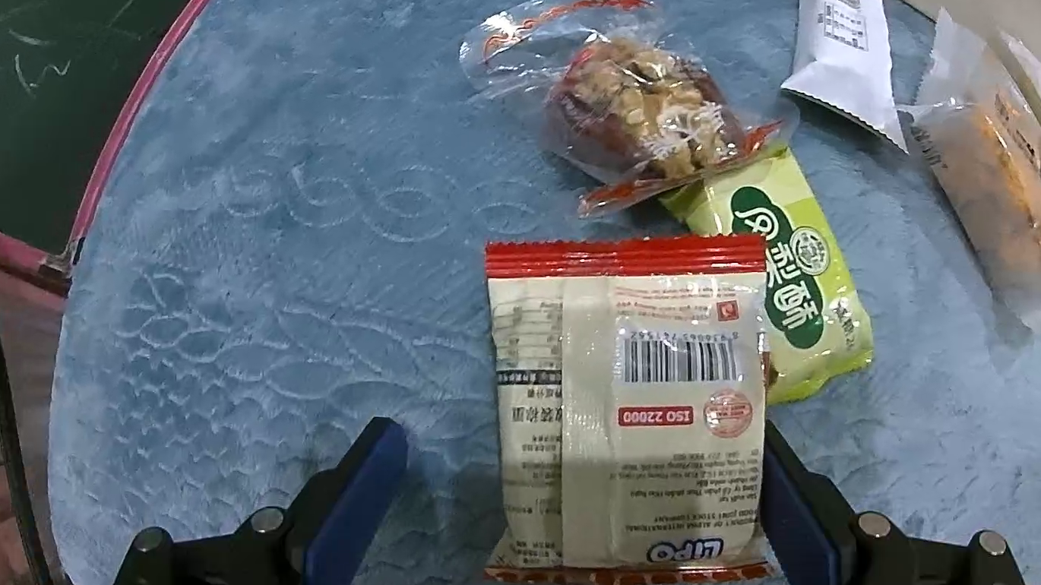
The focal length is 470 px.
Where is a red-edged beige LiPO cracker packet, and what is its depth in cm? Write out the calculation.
Position in the image: (630, 409)
Edge pixels: (498, 413), (764, 410)
Span in pixels = sqrt((764 - 498)^2 + (413 - 410)^2) = 266 px
Physical span ≈ 5.5 cm
Depth = focal length * physical span / span in pixels = 470 * 5.5 / 266 = 9.7 cm
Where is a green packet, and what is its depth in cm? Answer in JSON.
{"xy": [789, 288], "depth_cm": 10.9}
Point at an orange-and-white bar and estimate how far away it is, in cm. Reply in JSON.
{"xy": [843, 45], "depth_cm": 12.9}
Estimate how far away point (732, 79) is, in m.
0.141
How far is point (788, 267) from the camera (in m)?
0.110
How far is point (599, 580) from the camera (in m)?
0.087
